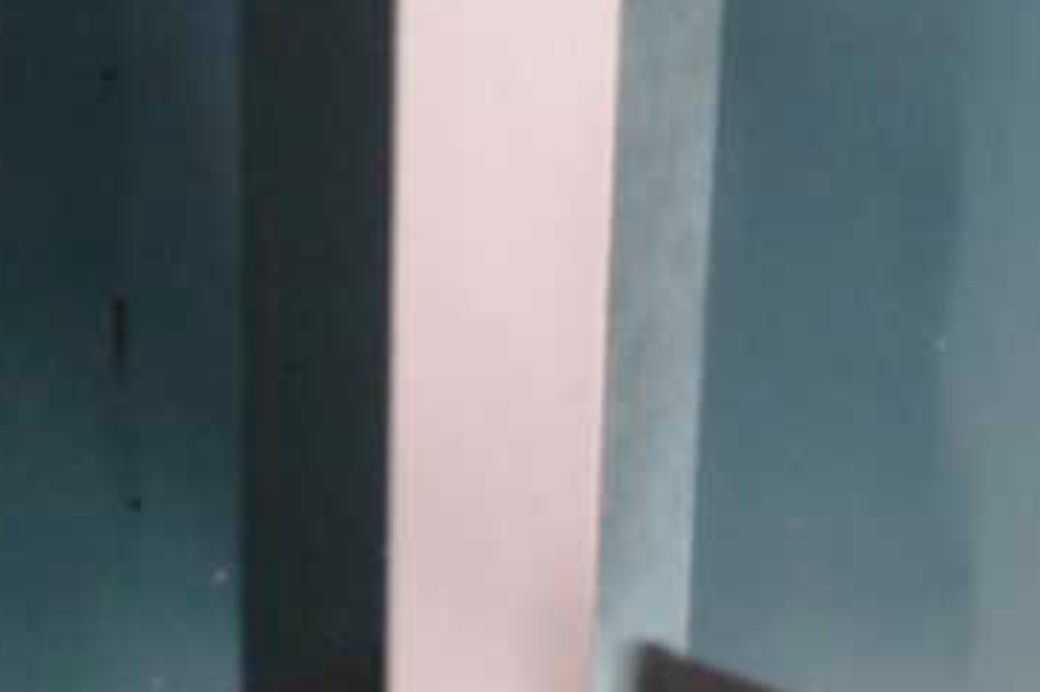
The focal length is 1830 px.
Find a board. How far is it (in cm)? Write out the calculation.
Pixel: (498, 495)
Opposite edges: (389, 565), (596, 573)
Span in pixels = √((596 − 389)² + (573 − 565)²) = 207 px
Physical span ≈ 1.5 cm
Depth = focal length × physical span ÷ span in pixels = 1830 × 1.5 ÷ 207 = 13.3 cm
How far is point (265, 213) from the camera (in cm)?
16.6
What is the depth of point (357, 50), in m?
0.163
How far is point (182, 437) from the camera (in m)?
0.171
